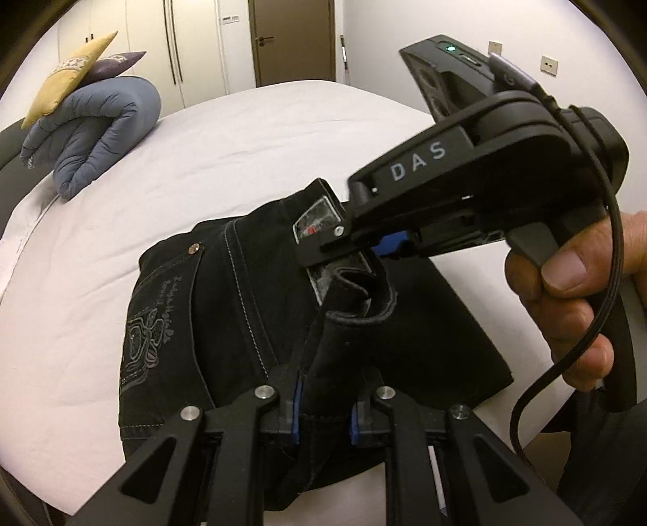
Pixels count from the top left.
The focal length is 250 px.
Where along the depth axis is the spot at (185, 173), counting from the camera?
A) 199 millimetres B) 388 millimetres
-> B
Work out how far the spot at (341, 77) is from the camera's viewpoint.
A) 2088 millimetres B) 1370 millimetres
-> A
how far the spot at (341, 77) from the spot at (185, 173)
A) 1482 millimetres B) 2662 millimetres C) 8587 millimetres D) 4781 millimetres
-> B
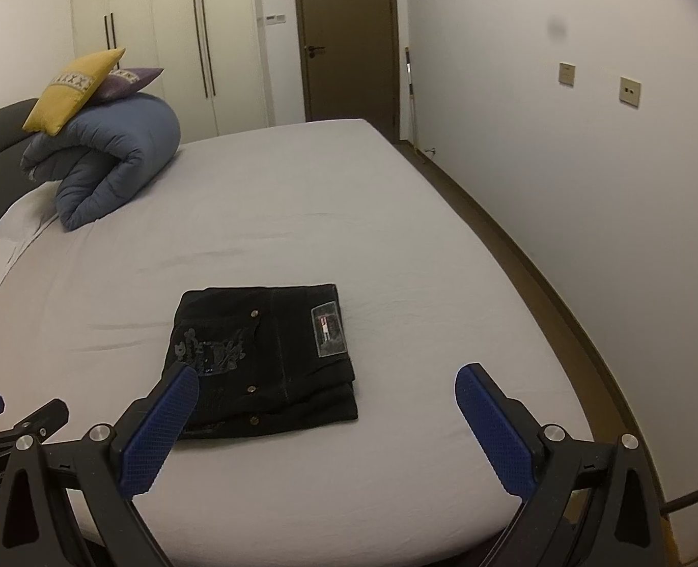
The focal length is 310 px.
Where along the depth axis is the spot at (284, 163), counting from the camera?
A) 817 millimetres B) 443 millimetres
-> A
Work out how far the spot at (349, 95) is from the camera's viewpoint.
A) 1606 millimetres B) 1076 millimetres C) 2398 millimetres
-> C
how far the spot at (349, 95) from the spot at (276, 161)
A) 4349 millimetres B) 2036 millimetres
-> B
